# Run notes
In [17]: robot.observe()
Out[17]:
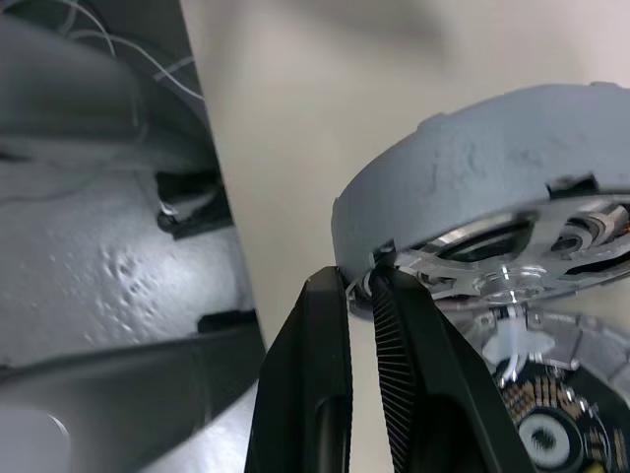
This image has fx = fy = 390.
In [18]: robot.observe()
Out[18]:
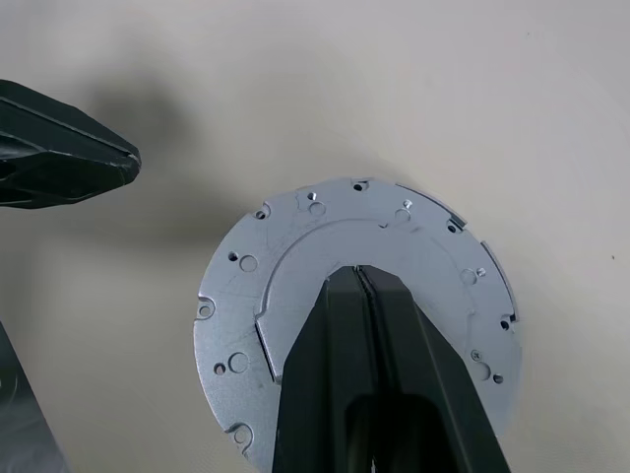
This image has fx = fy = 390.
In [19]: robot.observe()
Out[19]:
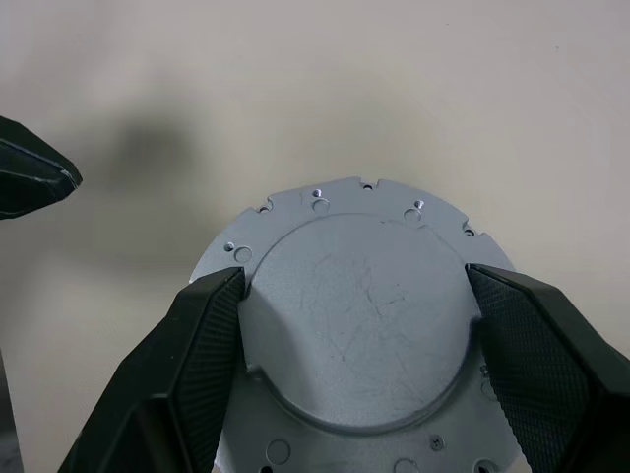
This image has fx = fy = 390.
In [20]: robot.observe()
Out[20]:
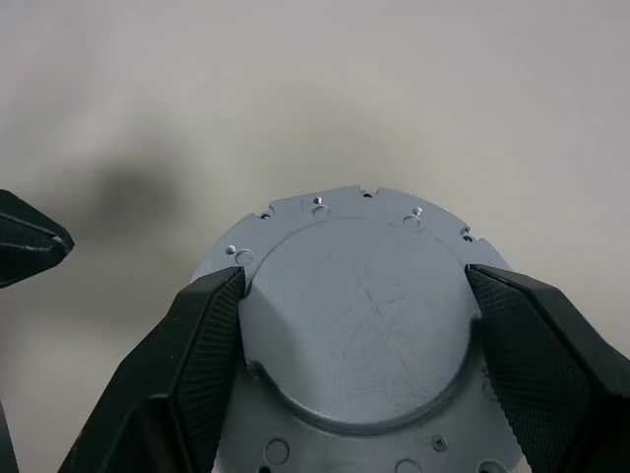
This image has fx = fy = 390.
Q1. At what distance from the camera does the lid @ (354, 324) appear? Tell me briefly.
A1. From the lens, the lid @ (354, 324) is about 89 mm away.

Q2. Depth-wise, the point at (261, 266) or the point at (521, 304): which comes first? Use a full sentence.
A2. Depth-wise, of the point at (261, 266) and the point at (521, 304), the nearer is the point at (521, 304).

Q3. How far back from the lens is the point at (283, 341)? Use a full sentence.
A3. Looking through the camera, the point at (283, 341) is about 87 mm away.

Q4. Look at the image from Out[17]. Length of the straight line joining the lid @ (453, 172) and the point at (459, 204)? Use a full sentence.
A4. The distance separating the lid @ (453, 172) and the point at (459, 204) is roughly 6 mm.

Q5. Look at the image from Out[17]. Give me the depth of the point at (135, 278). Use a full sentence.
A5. The range from the camera to the point at (135, 278) is 829 mm.

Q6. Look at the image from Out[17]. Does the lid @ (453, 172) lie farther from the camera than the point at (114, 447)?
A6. No.

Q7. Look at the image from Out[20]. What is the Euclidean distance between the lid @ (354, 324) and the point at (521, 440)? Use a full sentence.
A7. A string stretched from the lid @ (354, 324) to the point at (521, 440) would measure 38 mm.

